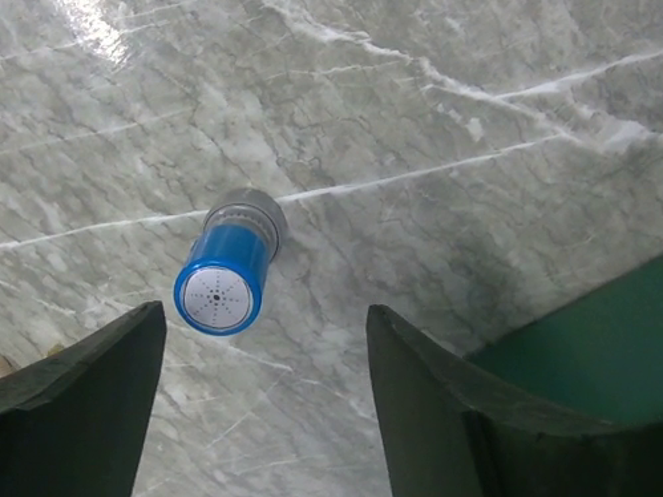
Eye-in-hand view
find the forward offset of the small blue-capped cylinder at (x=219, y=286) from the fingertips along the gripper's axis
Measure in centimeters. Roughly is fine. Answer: 1cm
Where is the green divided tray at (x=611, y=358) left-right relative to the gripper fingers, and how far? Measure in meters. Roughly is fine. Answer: right by 0.12m
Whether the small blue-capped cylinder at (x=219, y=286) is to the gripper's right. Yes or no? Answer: no
